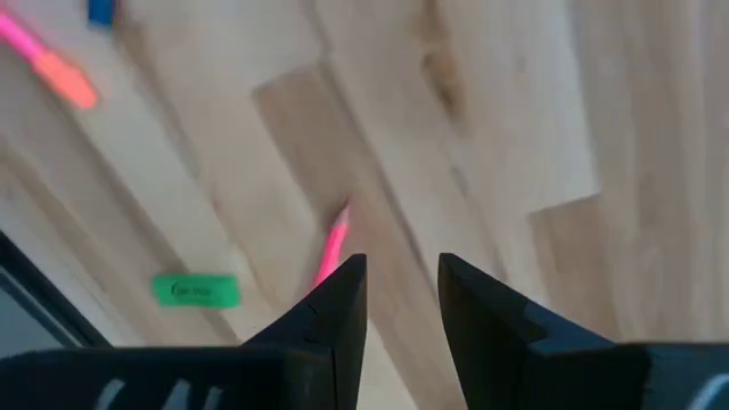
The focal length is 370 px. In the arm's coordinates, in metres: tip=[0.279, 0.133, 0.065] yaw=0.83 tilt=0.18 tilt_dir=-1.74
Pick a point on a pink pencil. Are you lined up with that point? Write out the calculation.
Pink pencil: at (332, 247)
Going straight down, the gripper lands at: (418, 175)
Gap right in the image ≈ -0.043 m
Gap up in the image ≈ -0.042 m
Image right, in the arm's axes = (cos(yaw), sin(yaw)) = (cos(0.83), sin(0.83)) = (0.675, 0.738)
Image up, in the arm's axes = (-sin(yaw), cos(yaw)) = (-0.738, 0.675)
Move = gap right × image right + gap up × image up = -0.043 × (0.675, 0.738) + (-0.042) × (-0.738, 0.675) = (0.002, -0.060) m
New position = tip + move = (0.279, 0.133) + (0.002, -0.060) = (0.281, 0.073) m
Length of the move = √(0.002² + (-0.060)²) = 0.060 m
Lined up (within 0.02 m)? 0.060 ≥ 0.02, so no
